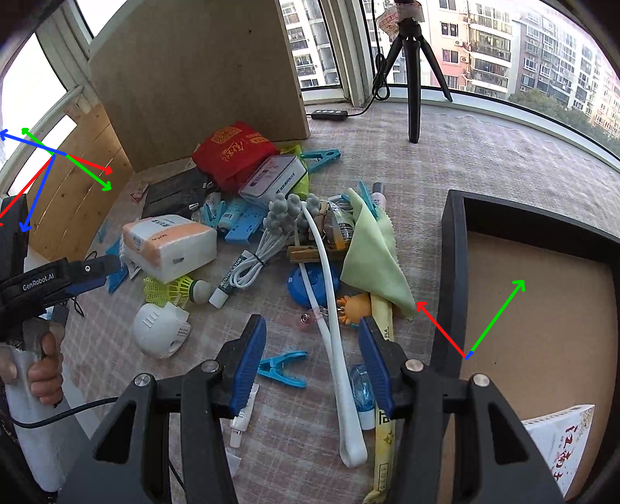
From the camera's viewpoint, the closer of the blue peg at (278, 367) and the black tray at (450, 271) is the black tray.
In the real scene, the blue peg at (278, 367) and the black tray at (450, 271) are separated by 16.5 centimeters, point to point.
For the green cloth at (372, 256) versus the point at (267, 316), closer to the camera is the green cloth at (372, 256).
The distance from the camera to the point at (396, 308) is 19.8 centimeters.
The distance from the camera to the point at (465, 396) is 6.2 centimeters.
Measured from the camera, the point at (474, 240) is 20.5 centimeters away.
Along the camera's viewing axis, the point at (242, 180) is 29.4 centimeters out.
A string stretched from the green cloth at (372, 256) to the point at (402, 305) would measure 5.0 centimeters.
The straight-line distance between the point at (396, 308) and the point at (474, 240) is 11.4 centimeters.
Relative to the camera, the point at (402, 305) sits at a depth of 18.5 centimeters.
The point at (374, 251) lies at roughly 17.9 centimeters from the camera.
